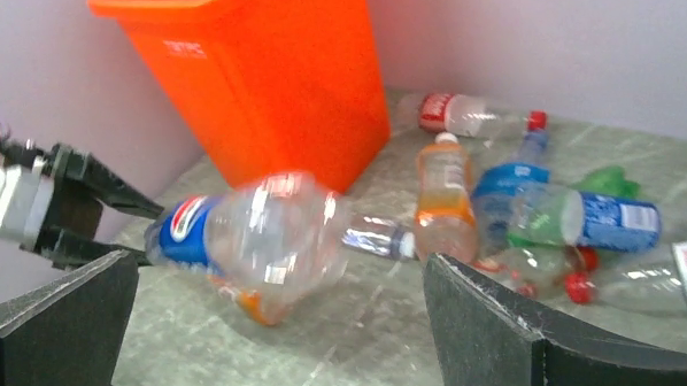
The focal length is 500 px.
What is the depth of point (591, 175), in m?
0.607
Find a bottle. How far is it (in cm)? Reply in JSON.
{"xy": [446, 234], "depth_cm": 58.3}
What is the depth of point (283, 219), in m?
0.242
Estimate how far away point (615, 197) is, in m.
0.542
